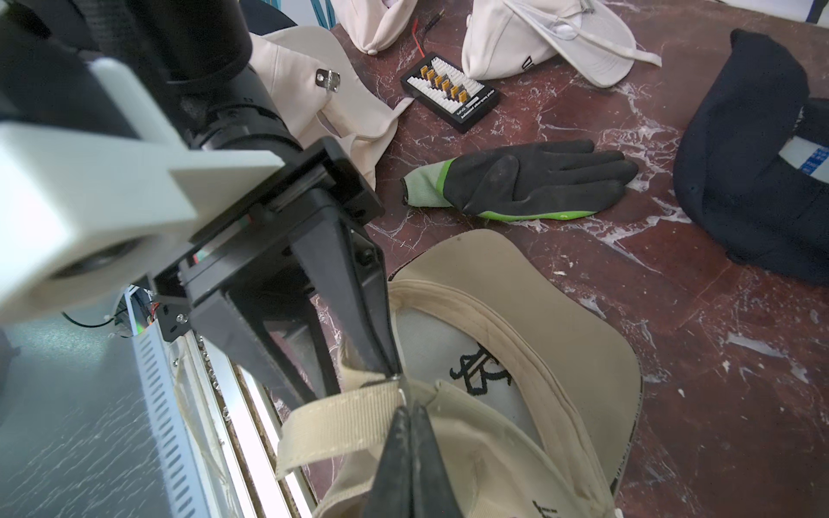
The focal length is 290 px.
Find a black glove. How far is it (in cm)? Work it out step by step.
Location: (554, 180)
Edge pixels: (404, 190), (635, 176)
Apparent size = sqrt((635 - 404)^2 + (190 - 176)^2) = 231 px
Real size ≈ 24.0 cm
Distance = focal length * real size / apparent size = 290 * 24.0 / 231 = 30.1 cm
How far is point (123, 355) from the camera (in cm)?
39.7
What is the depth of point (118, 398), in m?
0.370
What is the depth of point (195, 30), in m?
0.116
